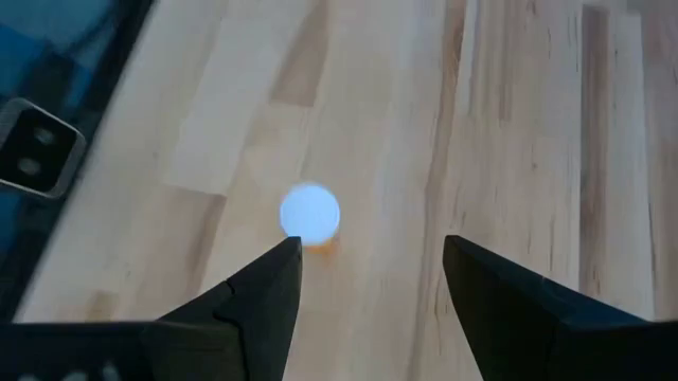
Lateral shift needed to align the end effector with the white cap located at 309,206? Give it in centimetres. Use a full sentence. Compared with the fingertips, the white cap located at 309,206 sits off to the side by 2.6 centimetres left.
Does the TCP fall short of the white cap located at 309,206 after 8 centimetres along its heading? no
